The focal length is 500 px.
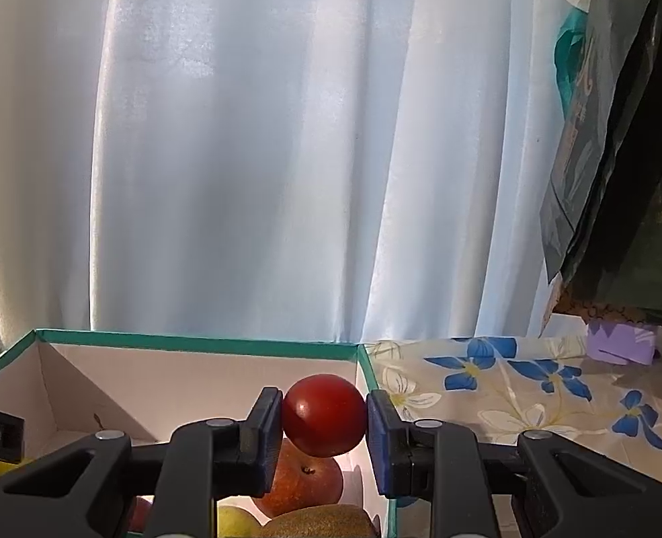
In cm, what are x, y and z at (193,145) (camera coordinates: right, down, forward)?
(-15.0, -13.5, 52.3)

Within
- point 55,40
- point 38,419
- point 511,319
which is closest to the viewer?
point 38,419

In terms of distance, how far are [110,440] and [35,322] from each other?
558 millimetres

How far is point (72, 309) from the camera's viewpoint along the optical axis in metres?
0.560

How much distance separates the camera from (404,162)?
22.64 inches

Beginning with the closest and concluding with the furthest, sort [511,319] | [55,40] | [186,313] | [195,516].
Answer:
[195,516] < [55,40] < [186,313] < [511,319]

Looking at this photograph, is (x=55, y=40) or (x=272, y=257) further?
(x=272, y=257)

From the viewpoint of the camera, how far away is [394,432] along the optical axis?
10.3cm

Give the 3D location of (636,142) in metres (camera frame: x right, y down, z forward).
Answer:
(0.252, -0.105, 0.350)

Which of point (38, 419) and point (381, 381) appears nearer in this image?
point (38, 419)

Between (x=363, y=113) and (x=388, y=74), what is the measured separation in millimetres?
55

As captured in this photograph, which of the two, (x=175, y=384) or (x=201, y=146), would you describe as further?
(x=201, y=146)

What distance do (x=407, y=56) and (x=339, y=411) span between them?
50.5 cm

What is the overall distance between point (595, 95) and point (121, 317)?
560 mm

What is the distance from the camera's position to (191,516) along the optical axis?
0.206 ft

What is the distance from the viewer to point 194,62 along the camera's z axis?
0.491 meters

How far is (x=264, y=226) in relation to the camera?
0.579 meters

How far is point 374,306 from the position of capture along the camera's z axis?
0.640 meters

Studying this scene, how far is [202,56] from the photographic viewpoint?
49.2 cm

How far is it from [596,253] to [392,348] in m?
0.268

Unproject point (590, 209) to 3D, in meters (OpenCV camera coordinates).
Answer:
(0.222, -0.052, 0.388)

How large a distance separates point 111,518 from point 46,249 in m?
0.550

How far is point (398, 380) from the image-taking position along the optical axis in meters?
0.537
